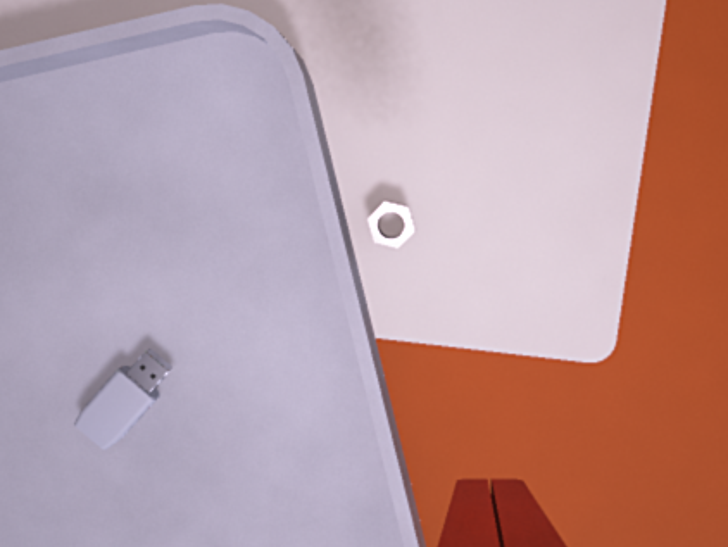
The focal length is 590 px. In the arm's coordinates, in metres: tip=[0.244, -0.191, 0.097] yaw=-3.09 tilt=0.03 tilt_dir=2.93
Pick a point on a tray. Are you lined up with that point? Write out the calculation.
Tray: at (194, 271)
Spot straight below the gripper: (459, 349)
Gap right in the image: about -0.105 m
Gap up in the image: about 0.033 m
Image right, in the arm's axes = (cos(yaw), sin(yaw)) = (cos(-3.09), sin(-3.09)) = (-0.999, -0.052)
Image up, in the arm's axes = (-sin(yaw), cos(yaw)) = (0.052, -0.999)
Move = gap right * image right + gap up * image up = -0.105 * (-0.999, -0.052) + 0.033 * (0.052, -0.999) = (0.107, -0.028) m
Goal = tip + move = (0.244, -0.191) + (0.107, -0.028) = (0.351, -0.219) m
Length of the move = sqrt(0.107^2 + (-0.028)^2) = 0.111 m
Lined up (within 0.02 m)? 0.111 >= 0.02, so no
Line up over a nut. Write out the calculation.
Nut: at (385, 238)
Spot straight below the gripper: (459, 349)
Gap right in the image: about -0.030 m
Gap up in the image: about 0.047 m
Image right, in the arm's axes = (cos(yaw), sin(yaw)) = (cos(-3.09), sin(-3.09)) = (-0.999, -0.052)
Image up, in the arm's axes = (-sin(yaw), cos(yaw)) = (0.052, -0.999)
Move = gap right * image right + gap up * image up = -0.030 * (-0.999, -0.052) + 0.047 * (0.052, -0.999) = (0.032, -0.045) m
Goal = tip + move = (0.244, -0.191) + (0.032, -0.045) = (0.276, -0.236) m
Length of the move = sqrt(0.032^2 + (-0.045)^2) = 0.055 m
Lined up before the move (within 0.02 m)? 0.055 >= 0.02, so no
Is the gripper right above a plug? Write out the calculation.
Plug: at (123, 401)
Spot straight below the gripper: (459, 349)
Gap right in the image: about -0.131 m
Gap up in the image: about -0.016 m
Image right, in the arm's axes = (cos(yaw), sin(yaw)) = (cos(-3.09), sin(-3.09)) = (-0.999, -0.052)
Image up, in the arm's axes = (-sin(yaw), cos(yaw)) = (0.052, -0.999)
Move = gap right * image right + gap up * image up = -0.131 * (-0.999, -0.052) + (-0.016) * (0.052, -0.999) = (0.130, 0.023) m
Goal = tip + move = (0.244, -0.191) + (0.130, 0.023) = (0.374, -0.168) m
Length of the move = sqrt(0.130^2 + 0.023^2) = 0.132 m
Lined up (within 0.02 m)? 0.132 >= 0.02, so no
